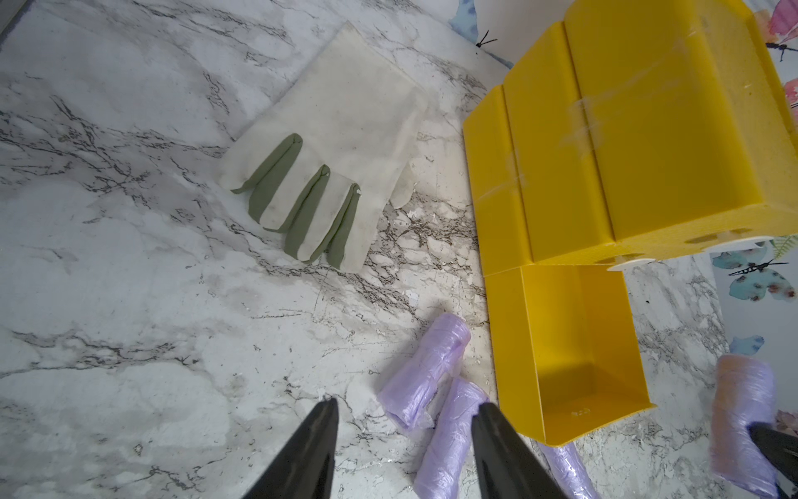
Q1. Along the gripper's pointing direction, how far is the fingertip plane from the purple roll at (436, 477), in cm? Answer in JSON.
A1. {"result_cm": 7.1}

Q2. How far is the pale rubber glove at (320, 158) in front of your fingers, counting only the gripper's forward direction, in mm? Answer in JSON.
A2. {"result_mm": 226}

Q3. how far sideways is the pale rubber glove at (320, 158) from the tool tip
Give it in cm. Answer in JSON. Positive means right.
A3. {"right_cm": -8.2}

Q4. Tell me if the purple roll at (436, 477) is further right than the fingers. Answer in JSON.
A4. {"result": true}

